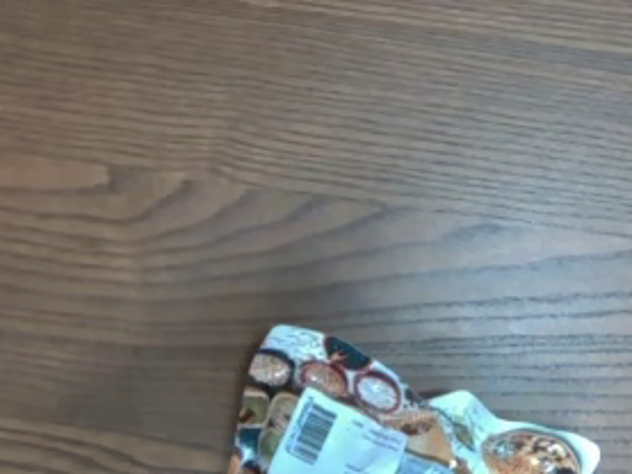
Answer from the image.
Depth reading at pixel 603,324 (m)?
0.334 m
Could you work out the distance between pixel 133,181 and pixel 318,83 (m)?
0.099 m
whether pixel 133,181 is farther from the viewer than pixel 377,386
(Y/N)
Y
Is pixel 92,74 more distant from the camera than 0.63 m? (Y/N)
N
